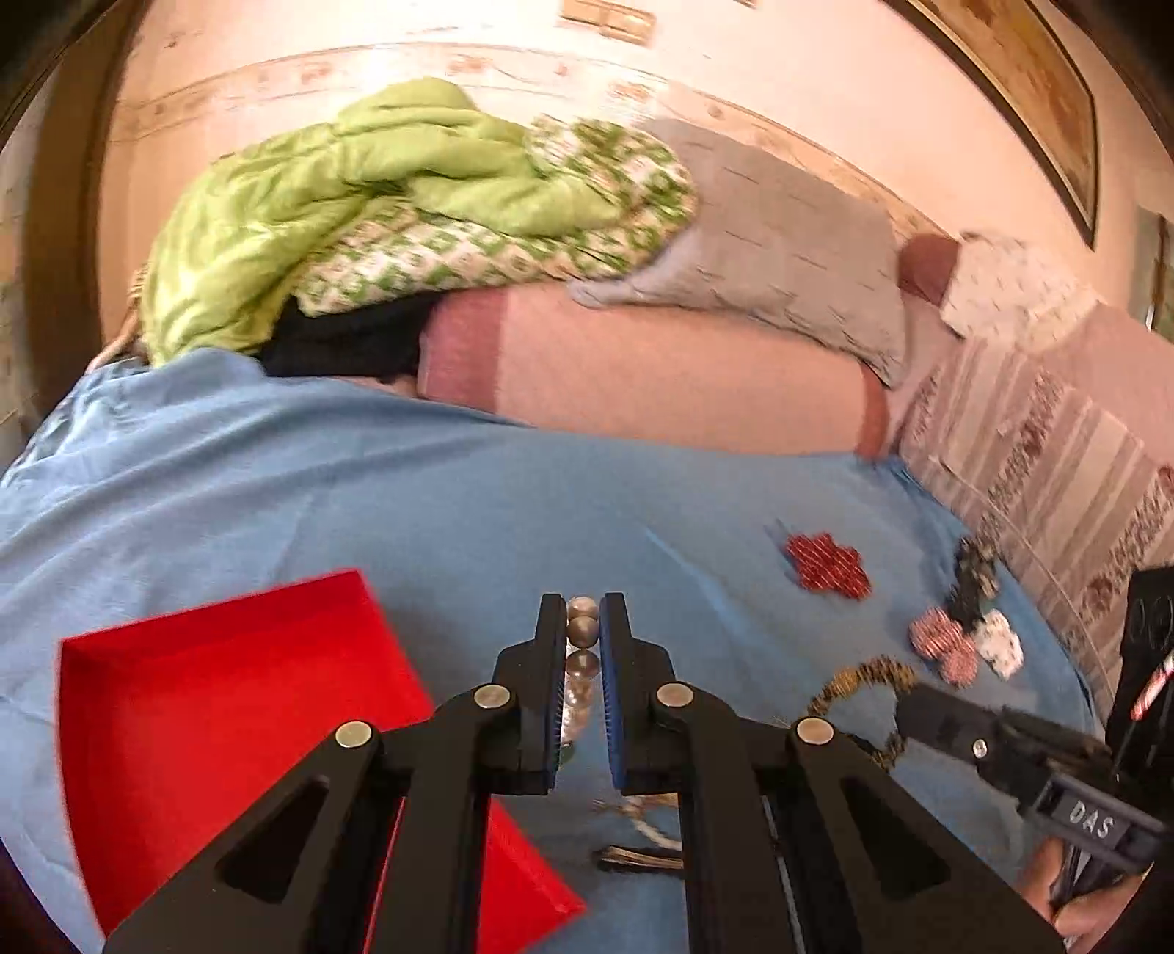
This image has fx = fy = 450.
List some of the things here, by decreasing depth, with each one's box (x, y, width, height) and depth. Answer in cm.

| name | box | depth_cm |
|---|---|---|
| gray pillow | [569, 119, 338, 268] | 57.9 |
| green blanket | [140, 78, 556, 286] | 43.9 |
| red scrunchie | [784, 532, 87, 68] | 39.5 |
| pink scrunchie | [910, 607, 68, 81] | 33.0 |

